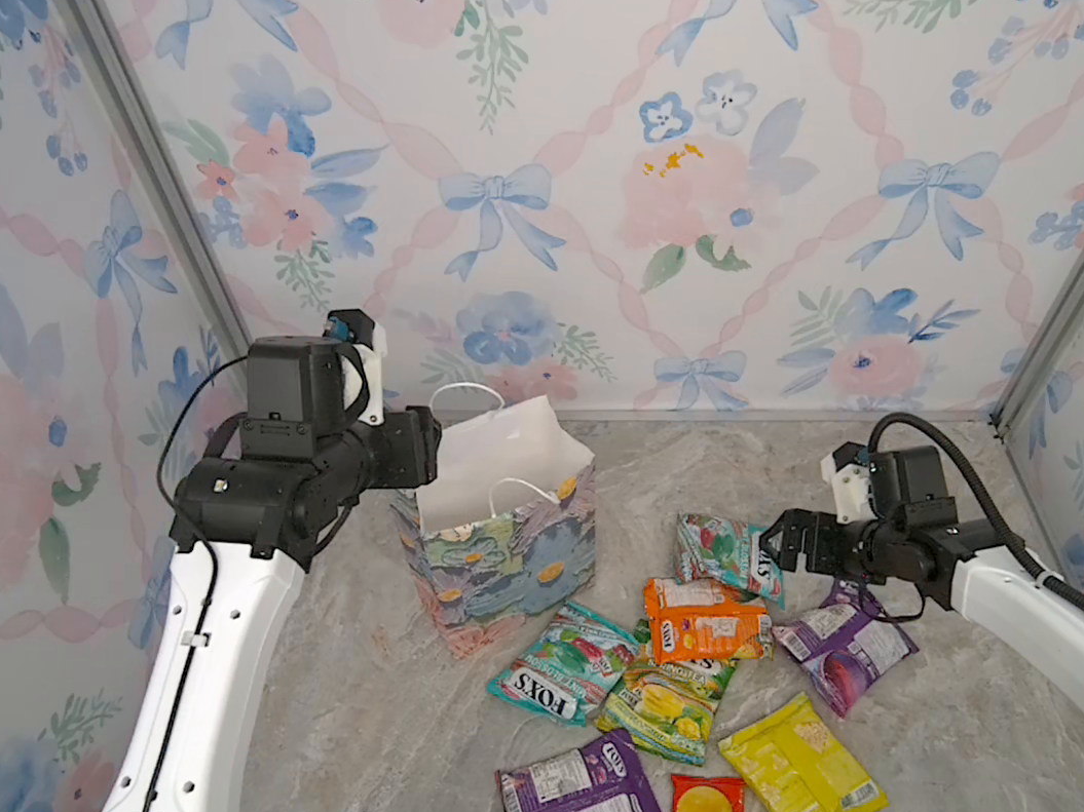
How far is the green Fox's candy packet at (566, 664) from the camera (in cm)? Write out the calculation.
Edges: (532, 712), (599, 617)
Physical span ≈ 14.1 cm
Span in pixels = √((599 - 532)² + (712 - 617)²) = 116 px
Focal length ≈ 770 px
Distance = focal length · physical span / span in pixels = 770 · 14.1 / 116 = 93.6 cm
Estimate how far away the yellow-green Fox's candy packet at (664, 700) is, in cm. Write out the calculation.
Edges: (613, 684), (716, 717)
Physical span ≈ 12.5 cm
Span in pixels = √((716 - 613)² + (717 - 684)²) = 108 px
Distance = focal length · physical span / span in pixels = 770 · 12.5 / 108 = 89.1 cm
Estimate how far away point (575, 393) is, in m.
1.238
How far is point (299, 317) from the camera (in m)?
1.122
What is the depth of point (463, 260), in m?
1.061
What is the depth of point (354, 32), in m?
0.837
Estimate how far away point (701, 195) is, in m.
0.987
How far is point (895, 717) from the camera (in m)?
0.919
